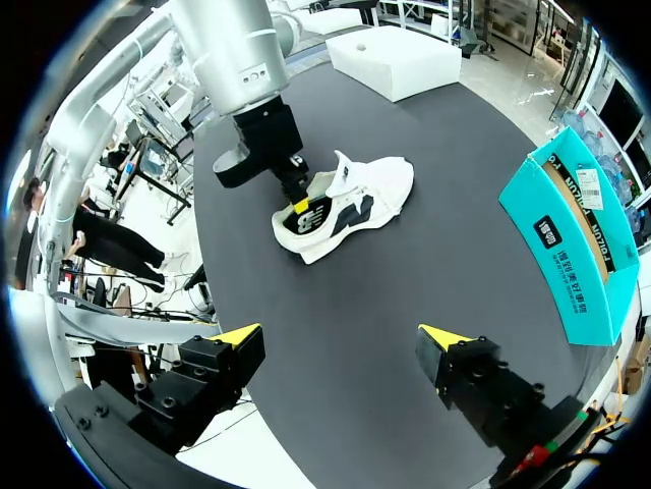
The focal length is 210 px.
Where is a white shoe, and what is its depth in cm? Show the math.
Location: (357, 199)
Endpoints: (315, 175), (370, 228)
Apparent size = √((370 - 315)² + (228 - 175)²) = 76 px
Physical size ≈ 13.9 cm
Distance from the camera = focal length · physical size / apparent size = 210 · 13.9 / 76 = 38.4 cm
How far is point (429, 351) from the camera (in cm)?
9.1
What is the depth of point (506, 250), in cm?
33.5
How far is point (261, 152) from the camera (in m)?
0.22
